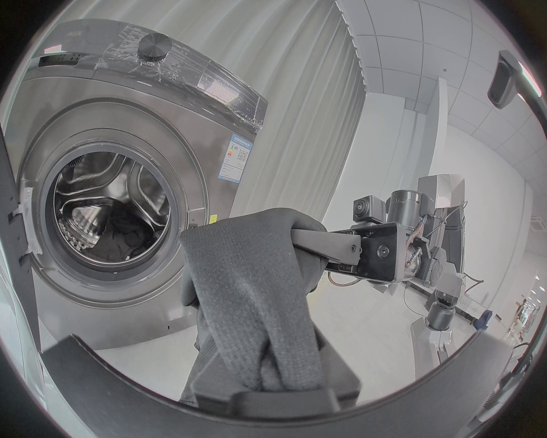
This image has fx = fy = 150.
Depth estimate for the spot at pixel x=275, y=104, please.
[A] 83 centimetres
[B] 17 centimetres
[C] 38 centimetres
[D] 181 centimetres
[A] 83 centimetres
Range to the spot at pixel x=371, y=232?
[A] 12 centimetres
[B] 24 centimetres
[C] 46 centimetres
[A] 12 centimetres
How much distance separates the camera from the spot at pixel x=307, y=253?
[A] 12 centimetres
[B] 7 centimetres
[A] 12 centimetres
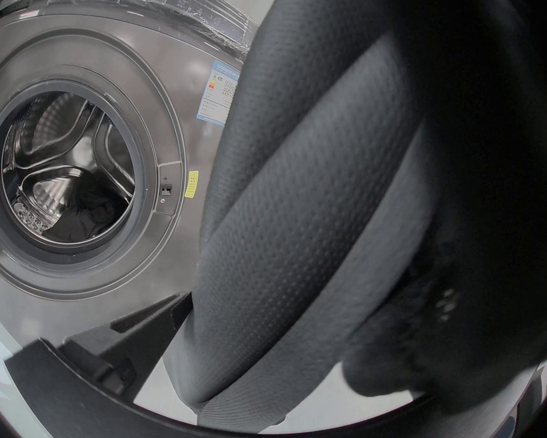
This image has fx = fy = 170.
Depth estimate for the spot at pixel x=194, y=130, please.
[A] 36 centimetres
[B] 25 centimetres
[B] 25 centimetres
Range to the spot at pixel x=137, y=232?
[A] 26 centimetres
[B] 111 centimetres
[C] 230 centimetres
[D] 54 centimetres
[A] 26 centimetres
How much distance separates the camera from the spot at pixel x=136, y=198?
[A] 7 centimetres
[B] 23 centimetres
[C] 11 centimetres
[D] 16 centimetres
[B] 23 centimetres
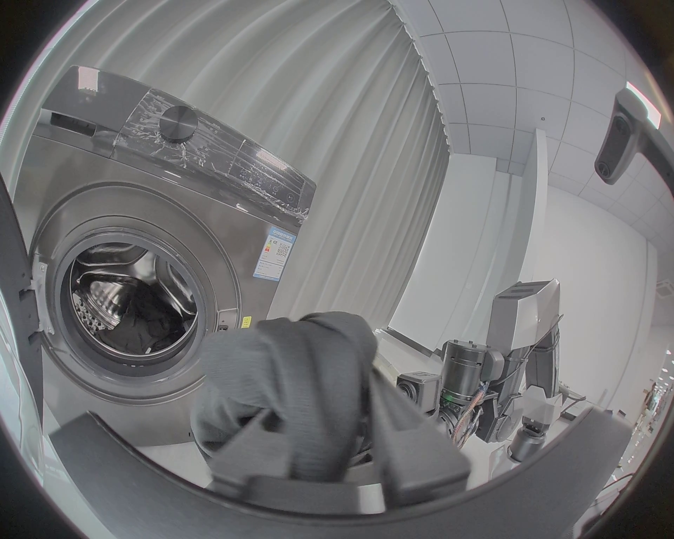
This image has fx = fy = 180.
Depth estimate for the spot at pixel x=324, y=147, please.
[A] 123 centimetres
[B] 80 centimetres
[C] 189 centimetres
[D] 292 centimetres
[B] 80 centimetres
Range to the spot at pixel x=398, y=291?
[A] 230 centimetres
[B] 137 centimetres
[A] 230 centimetres
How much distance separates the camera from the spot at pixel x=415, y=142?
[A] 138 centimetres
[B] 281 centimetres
[A] 138 centimetres
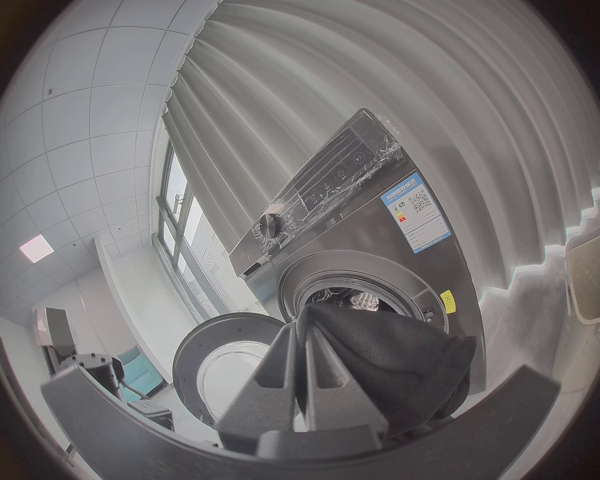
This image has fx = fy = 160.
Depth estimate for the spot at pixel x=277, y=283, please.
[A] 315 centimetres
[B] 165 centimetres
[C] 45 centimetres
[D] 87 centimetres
[C] 45 centimetres
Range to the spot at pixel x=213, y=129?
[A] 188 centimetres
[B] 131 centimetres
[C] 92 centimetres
[C] 92 centimetres
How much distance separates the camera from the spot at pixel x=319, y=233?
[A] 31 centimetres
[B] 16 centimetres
[A] 31 centimetres
